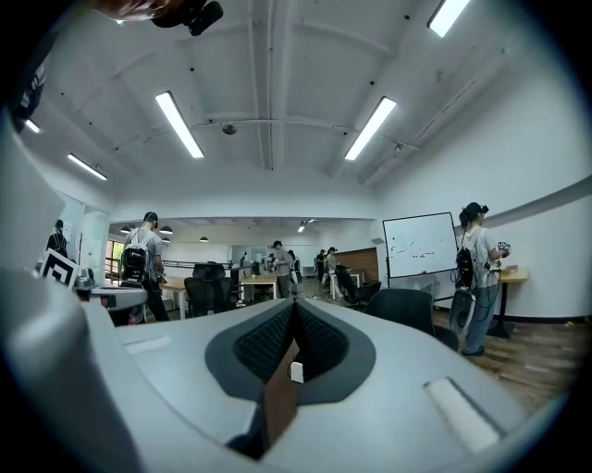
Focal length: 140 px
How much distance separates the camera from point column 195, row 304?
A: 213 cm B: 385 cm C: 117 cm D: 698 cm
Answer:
C
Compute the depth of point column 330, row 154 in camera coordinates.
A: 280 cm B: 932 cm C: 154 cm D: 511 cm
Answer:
A
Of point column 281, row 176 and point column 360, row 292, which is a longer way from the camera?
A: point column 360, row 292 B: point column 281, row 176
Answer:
B
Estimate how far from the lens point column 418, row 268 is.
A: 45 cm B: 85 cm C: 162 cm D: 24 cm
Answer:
C
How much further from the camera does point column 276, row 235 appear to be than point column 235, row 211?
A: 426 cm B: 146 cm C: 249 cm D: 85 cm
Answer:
C
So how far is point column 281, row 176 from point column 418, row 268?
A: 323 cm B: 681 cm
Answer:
A
